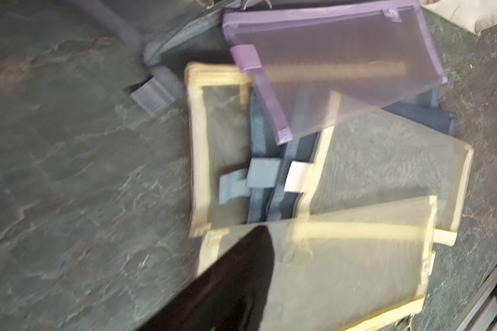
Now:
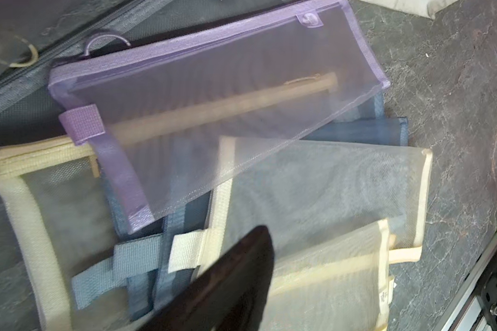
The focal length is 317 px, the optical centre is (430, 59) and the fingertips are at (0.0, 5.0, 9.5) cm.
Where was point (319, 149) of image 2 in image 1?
[392, 121]
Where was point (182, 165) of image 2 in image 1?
[303, 107]
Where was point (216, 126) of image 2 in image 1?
[324, 84]
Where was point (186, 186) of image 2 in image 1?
[304, 124]
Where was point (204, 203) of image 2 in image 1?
[311, 141]
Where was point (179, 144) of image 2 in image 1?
[302, 90]
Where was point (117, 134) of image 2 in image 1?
[265, 72]
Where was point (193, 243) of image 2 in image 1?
[302, 172]
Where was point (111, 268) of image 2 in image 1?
[245, 177]
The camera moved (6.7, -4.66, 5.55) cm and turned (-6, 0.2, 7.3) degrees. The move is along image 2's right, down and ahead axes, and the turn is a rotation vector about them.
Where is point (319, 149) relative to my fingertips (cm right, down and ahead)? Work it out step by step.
In image 1: (392, 121)
Lens distortion: small
Corrected for the turn = (392, 121) rotated by (6, -0.2, -7.3) degrees = (397, 92)
Disparity in x = 397 - 319 = 78 px
Pixels from centre = 397 - 430 = -33 px
Depth = (focal length * move right - pixels from centre * move ahead) / disparity = (317 * 6.7 - (-33) * 5.55) / 78 = (2123.9 - (-183.15)) / 78 = 2307.05 / 78 = 29.6 cm
Right of the camera ≈ -10.4 cm
Down from the camera ≈ 7.8 cm
From the fingertips = (right, down, depth) - fingertips = (-10.4, 7.8, 29.6) - (0.0, 5.0, 9.5) = (-10.4, 2.8, 20.1) cm
Would closing now pinch that exact spot? no
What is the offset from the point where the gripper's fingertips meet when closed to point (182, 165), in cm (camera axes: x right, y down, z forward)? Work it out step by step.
In image 1: (303, 107)
Lens distortion: small
Corrected for the turn = (303, 107) rotated by (6, -0.2, -7.3) degrees = (308, 89)
Disparity in x = 308 - 182 = 126 px
Pixels from centre = 308 - 430 = -122 px
Depth = (focal length * move right - pixels from centre * move ahead) / disparity = (317 * 6.7 - (-122) * 5.55) / 126 = (2123.9 - (-677.1)) / 126 = 2801 / 126 = 22.2 cm
Right of the camera ≈ -17.5 cm
Down from the camera ≈ 7.0 cm
From the fingertips = (right, down, depth) - fingertips = (-17.5, 7.0, 22.2) - (0.0, 5.0, 9.5) = (-17.5, 2.0, 12.7) cm
Would closing now pinch that exact spot? no
